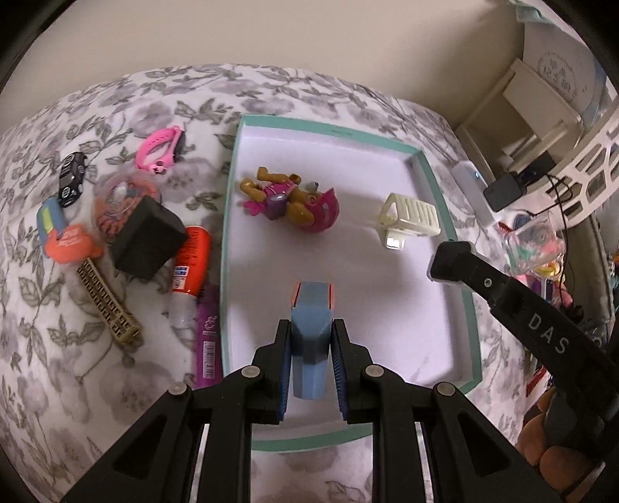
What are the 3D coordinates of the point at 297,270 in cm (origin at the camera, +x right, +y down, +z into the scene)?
(-0.9, 0.4, 19.5)

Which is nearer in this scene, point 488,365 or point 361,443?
point 361,443

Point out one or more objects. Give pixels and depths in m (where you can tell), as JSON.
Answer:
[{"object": "purple tube", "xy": [207, 333], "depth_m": 0.152}, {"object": "toy car", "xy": [72, 178]}, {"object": "pink band", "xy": [159, 149]}, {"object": "orange tube", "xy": [192, 267], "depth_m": 0.157}, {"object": "black box", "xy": [147, 236], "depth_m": 0.130}, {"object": "tan clip", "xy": [108, 306], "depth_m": 0.132}]

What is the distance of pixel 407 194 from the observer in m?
0.27

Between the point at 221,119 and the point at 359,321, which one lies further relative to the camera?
the point at 221,119

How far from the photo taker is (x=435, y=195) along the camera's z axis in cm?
25.4

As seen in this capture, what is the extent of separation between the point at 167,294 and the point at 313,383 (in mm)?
129

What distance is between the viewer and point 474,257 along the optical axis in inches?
4.88

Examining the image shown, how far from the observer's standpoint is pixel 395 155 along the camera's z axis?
278mm

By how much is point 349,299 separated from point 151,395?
0.18 meters

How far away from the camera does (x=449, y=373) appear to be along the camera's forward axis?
199 mm

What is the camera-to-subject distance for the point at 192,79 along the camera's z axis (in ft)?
0.85

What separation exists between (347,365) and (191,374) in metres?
0.13

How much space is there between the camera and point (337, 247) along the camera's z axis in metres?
0.21

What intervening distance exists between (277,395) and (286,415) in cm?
10.6

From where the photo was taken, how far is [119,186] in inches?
6.03

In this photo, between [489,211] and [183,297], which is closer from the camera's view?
[183,297]

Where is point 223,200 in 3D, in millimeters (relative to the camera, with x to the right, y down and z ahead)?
(-78, -60, 202)
